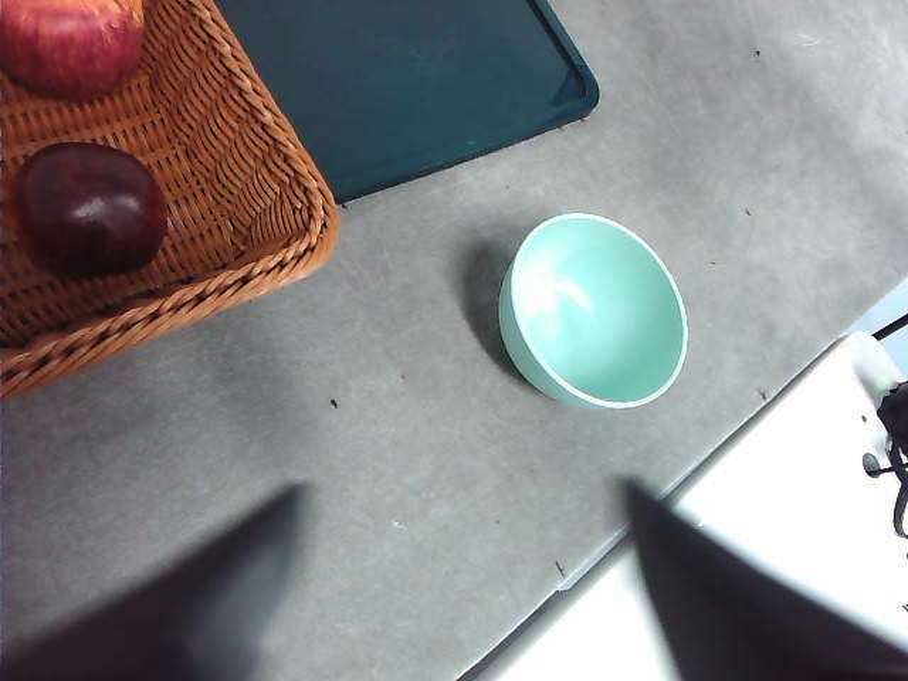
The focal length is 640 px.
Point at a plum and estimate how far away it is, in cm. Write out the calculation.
Location: (88, 207)
Endpoints: (87, 142), (87, 277)
Apparent size = 277 − 142 = 135 px
True size ≈ 5.7 cm
Depth = focal length × true size / apparent size = 640 × 5.7 / 135 = 27.0 cm
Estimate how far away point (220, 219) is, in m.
0.343
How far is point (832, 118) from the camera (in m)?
0.644
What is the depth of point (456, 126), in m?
0.439
